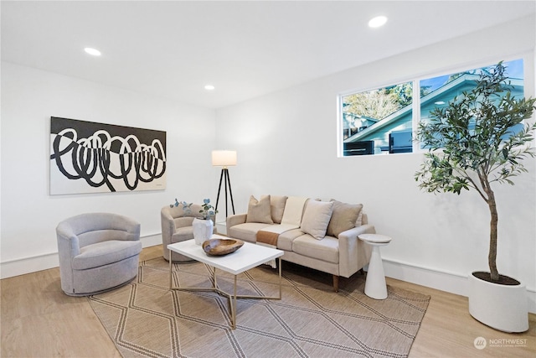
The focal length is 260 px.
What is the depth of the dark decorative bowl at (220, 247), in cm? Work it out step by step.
Edges: (202, 245), (243, 245)
Actual span: about 39.8 cm
Apparent span = 243 - 202 = 41 px
Distance = focal length * actual span / apparent span = 260 * 39.8 / 41 = 252.4 cm
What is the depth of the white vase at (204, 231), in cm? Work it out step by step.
Edges: (201, 219), (201, 245)
Actual span: about 28.2 cm
Apparent span = 245 - 219 = 26 px
Distance = focal length * actual span / apparent span = 260 * 28.2 / 26 = 282.0 cm
